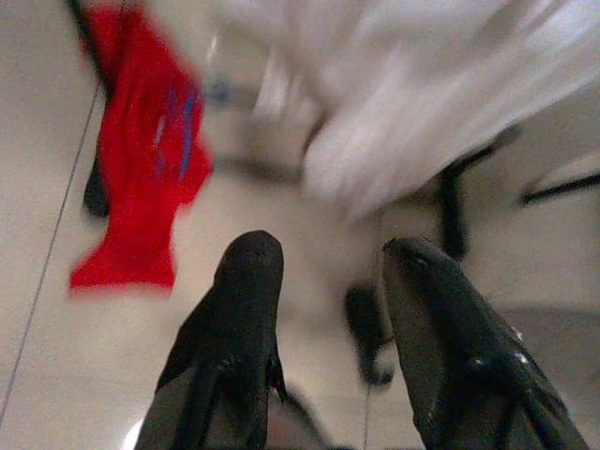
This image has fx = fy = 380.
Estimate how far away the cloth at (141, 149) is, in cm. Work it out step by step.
Physical span ≈ 16.9 cm
Endpoints: (98, 147), (206, 154)
Span in pixels = √((206 - 98)² + (154 - 147)²) = 108 px
Distance = focal length · physical span / span in pixels = 380 · 16.9 / 108 = 59.5 cm
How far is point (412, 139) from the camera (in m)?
0.516
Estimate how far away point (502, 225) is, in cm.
87.4
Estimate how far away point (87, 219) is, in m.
0.606
